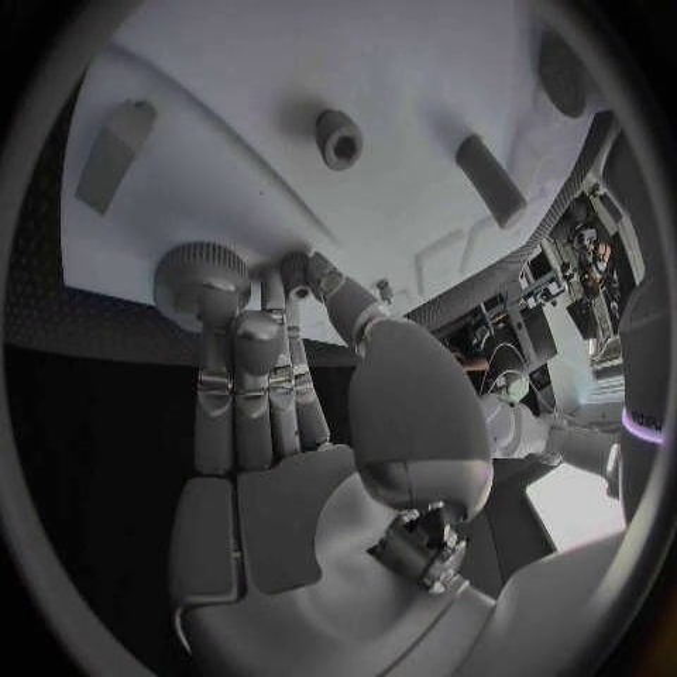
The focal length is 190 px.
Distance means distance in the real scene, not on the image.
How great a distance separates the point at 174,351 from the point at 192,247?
5.09 inches

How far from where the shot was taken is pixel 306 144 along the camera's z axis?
52 mm

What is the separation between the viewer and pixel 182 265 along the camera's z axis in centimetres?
7.2

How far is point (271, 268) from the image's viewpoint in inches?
4.56

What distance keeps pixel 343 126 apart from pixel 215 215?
0.213 ft

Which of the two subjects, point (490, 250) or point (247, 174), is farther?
point (490, 250)

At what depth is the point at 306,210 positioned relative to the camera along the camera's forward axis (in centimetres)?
8.9

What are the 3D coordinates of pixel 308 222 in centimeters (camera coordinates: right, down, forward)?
(-1.4, -5.0, 9.6)

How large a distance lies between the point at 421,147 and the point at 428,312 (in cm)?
38.1

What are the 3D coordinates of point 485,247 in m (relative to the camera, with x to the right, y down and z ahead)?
(0.189, -0.090, 0.182)

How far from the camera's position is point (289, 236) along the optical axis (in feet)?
0.328

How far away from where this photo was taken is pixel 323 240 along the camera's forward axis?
11.2cm

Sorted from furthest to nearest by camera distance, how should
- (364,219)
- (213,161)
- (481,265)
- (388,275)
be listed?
(481,265) → (388,275) → (364,219) → (213,161)

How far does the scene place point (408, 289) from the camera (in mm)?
231

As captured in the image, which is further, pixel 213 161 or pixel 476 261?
pixel 476 261

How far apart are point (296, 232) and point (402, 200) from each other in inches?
2.35

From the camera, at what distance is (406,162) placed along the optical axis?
6.8 cm
